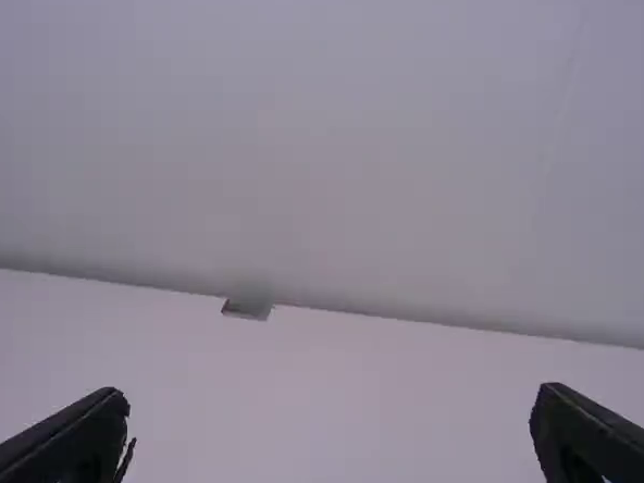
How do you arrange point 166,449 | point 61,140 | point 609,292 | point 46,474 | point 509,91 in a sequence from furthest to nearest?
point 61,140 > point 609,292 > point 166,449 > point 509,91 > point 46,474

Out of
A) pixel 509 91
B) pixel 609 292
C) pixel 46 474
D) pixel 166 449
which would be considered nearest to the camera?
pixel 46 474

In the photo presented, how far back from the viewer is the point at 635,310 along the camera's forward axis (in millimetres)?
483

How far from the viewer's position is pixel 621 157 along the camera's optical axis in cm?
39.1

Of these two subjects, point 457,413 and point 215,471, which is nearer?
point 215,471

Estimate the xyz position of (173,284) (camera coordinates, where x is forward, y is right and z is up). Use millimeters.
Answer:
(630, -219, -64)

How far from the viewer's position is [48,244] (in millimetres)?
639

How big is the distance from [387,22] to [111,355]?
1.561 feet

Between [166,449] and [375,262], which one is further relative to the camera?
[375,262]

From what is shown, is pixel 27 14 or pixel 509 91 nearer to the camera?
pixel 509 91

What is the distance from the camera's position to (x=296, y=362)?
49.4cm

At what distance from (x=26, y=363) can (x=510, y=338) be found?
58.5 cm

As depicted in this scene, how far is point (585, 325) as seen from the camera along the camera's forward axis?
0.511 metres

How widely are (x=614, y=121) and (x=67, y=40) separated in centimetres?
53.8

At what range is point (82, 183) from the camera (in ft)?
1.826

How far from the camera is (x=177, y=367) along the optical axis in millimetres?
498

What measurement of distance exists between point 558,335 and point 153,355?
1.650 feet

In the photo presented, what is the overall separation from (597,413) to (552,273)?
0.459 metres

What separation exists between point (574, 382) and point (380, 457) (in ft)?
0.768

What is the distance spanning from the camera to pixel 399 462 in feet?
1.296

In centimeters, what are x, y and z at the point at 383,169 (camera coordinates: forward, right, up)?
(45.2, 6.5, 7.6)

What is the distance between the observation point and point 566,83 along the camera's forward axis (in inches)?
14.40

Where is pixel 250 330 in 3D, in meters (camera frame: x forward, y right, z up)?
(0.539, -0.090, -0.112)
